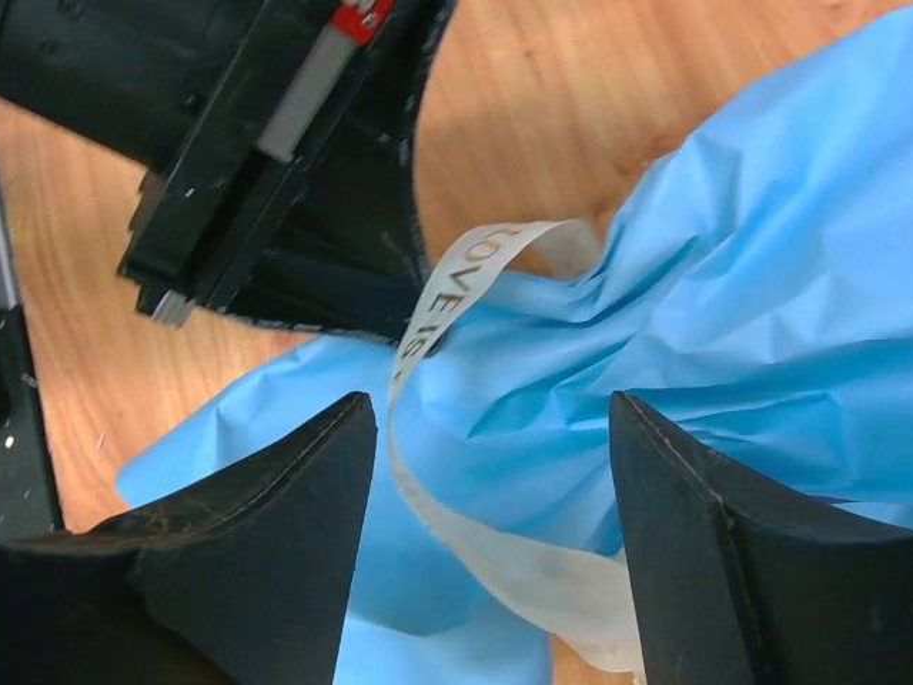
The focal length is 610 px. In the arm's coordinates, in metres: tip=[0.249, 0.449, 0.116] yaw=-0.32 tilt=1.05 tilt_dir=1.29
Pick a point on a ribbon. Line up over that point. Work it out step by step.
Ribbon: at (444, 293)
Going straight down, the gripper lands at: (491, 423)
Offset right in the picture ≈ -0.010 m
Offset up in the picture ≈ 0.036 m
Picture right, in the arm's axes = (cos(yaw), sin(yaw)) = (cos(-0.32), sin(-0.32)) = (0.949, -0.315)
Picture up, in the arm's axes = (-sin(yaw), cos(yaw)) = (0.315, 0.949)
Move = offset right × picture right + offset up × picture up = -0.010 × (0.949, -0.315) + 0.036 × (0.315, 0.949) = (0.002, 0.037) m
Goal = tip + move = (0.249, 0.449) + (0.002, 0.037) = (0.251, 0.486) m
Distance to move = √(0.002² + 0.037²) = 0.037 m
Lined up already (within 0.02 m)? 0.037 ≥ 0.02, so no
